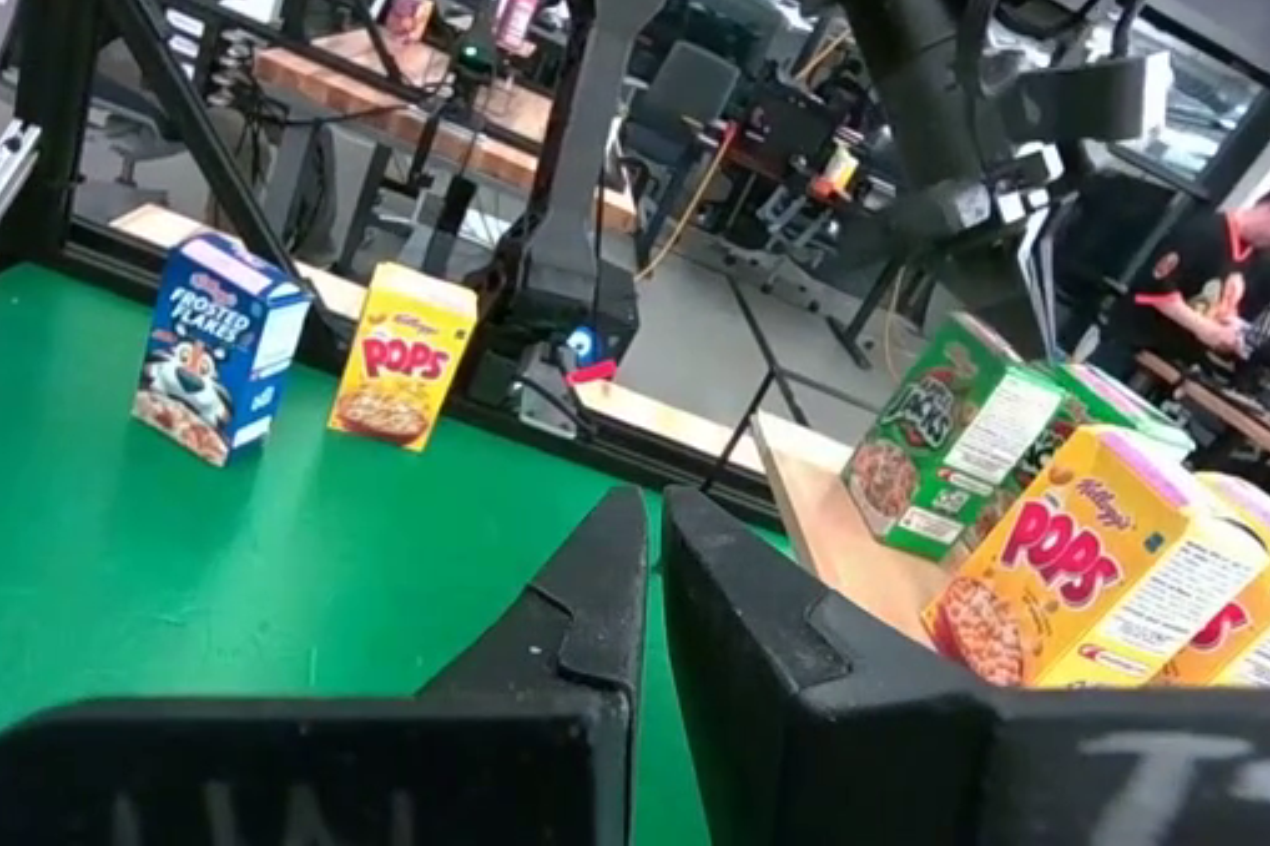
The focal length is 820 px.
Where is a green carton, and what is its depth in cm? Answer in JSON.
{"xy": [971, 408], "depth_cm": 41.1}
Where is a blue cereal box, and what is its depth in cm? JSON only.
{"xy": [233, 308], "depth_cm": 46.9}
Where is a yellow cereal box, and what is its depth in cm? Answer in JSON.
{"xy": [1114, 560], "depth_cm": 31.6}
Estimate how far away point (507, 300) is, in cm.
63.7
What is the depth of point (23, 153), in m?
0.563
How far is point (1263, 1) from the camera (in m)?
4.349
